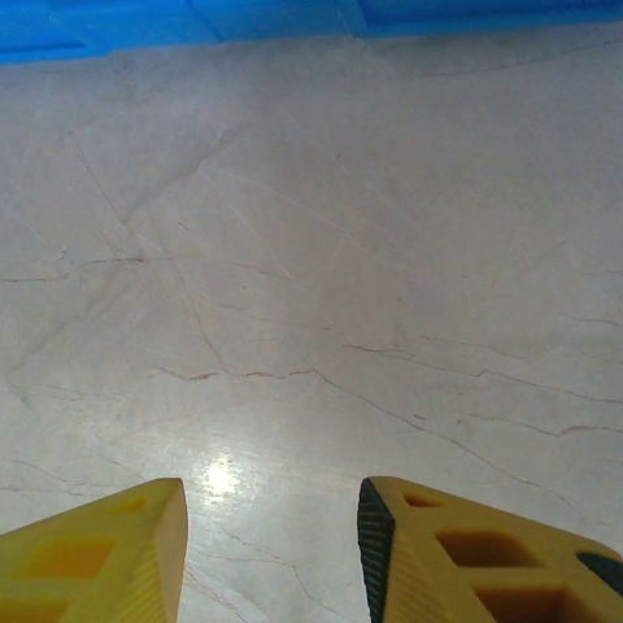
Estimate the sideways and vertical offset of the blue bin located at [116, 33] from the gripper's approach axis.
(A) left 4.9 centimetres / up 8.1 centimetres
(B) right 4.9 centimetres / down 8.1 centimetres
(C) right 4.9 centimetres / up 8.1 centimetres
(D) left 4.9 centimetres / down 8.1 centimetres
A
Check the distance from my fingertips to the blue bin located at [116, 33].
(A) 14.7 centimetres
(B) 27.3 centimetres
A
